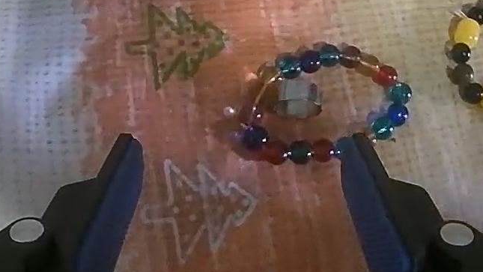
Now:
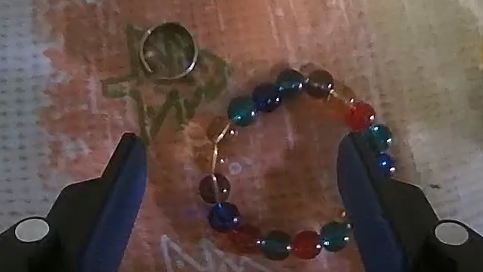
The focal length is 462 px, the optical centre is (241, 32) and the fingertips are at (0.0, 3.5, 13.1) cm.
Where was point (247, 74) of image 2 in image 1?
[240, 41]
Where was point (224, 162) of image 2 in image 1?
[219, 106]
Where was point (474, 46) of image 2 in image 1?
[430, 29]
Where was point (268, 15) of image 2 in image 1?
out of view
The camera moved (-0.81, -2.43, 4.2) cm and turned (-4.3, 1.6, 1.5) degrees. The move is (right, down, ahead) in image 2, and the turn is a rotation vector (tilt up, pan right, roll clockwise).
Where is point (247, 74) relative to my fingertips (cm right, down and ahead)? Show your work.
In image 1: (240, 41)
Lens distortion: small
Without the rotation = (240, 41) rotated by (4.3, -1.6, -1.5) degrees = (227, 6)
Shift in y = 6 - 74 = -68 px
Pixels from centre = 6 - 32 = -26 px
Depth = (focal length × move down - pixels from centre × move ahead) / shift = (462 × (-2.43) - (-26) × 4.2) / (-68) = (-1122.66 - (-109.2)) / (-68) = -1013.46 / (-68) = 14.9 cm
Right of the camera = (x - centre x) × depth / focal length = (247 - 241) × 14.9 / 462 = 0.2 cm
Down from the camera = (y - centre y) × depth / focal length = (74 - 32) × 14.9 / 462 = 1.4 cm
From the fingertips = (right, down, depth) - fingertips = (0.2, 1.4, 14.9) - (0.0, 3.5, 13.1) = (0.2, -2.1, 1.8) cm
Between the fingers? no
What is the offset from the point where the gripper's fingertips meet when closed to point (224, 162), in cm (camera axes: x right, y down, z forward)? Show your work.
In image 1: (219, 106)
Lens distortion: small
Without the rotation = (219, 106) rotated by (4.3, -1.6, -1.5) degrees = (208, 72)
Shift in y = 72 - 162 = -90 px
Pixels from centre = 72 - 32 = 40 px
Depth = (focal length × move down - pixels from centre × move ahead) / shift = (462 × (-2.43) - 40 × 4.2) / (-90) = (-1122.66 - 168) / (-90) = -1290.66 / (-90) = 14.3 cm
Right of the camera = (x - centre x) × depth / focal length = (224 - 241) × 14.3 / 462 = -0.5 cm
Down from the camera = (y - centre y) × depth / focal length = (162 - 32) × 14.3 / 462 = 4.0 cm
From the fingertips = (right, down, depth) - fingertips = (-0.5, 4.0, 14.3) - (0.0, 3.5, 13.1) = (-0.5, 0.5, 1.2) cm
Between the fingers? maybe
